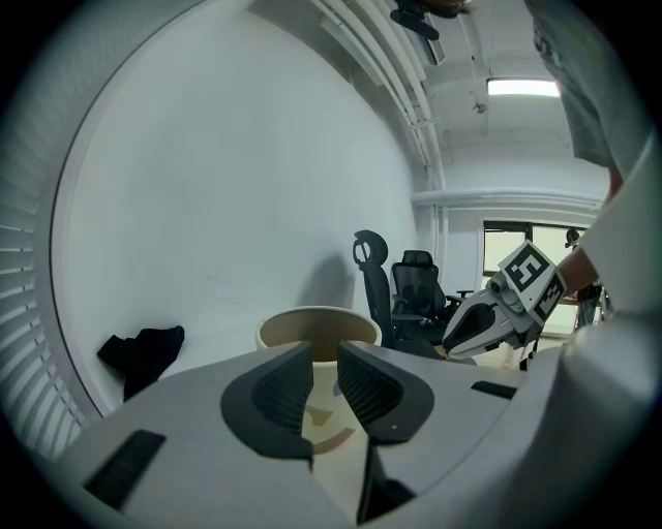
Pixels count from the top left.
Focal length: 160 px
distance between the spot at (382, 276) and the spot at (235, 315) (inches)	23.6
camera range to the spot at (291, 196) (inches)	25.8
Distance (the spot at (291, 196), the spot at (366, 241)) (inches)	15.8
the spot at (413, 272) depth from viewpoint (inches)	62.6
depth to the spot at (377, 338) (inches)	7.6
